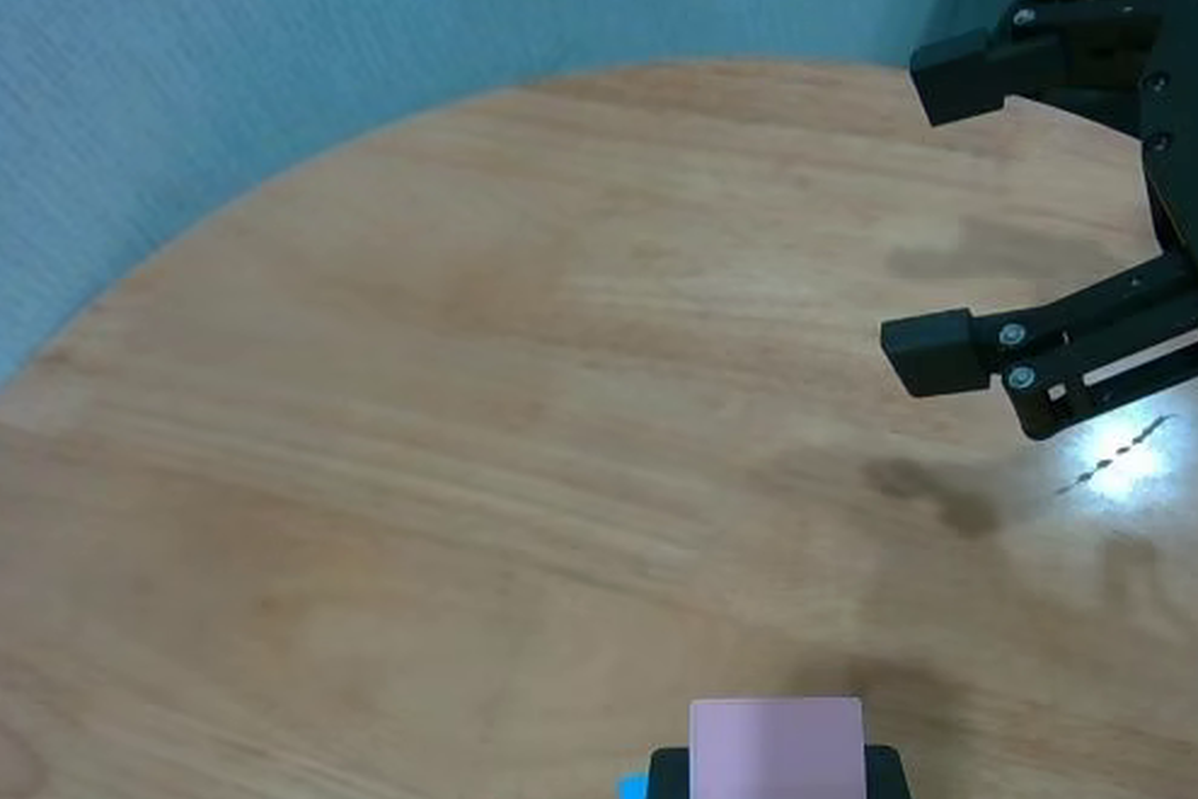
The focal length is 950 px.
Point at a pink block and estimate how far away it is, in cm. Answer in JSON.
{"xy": [778, 763], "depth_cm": 16.4}
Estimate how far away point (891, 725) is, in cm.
27.8
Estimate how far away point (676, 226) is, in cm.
35.5
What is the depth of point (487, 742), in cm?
28.8
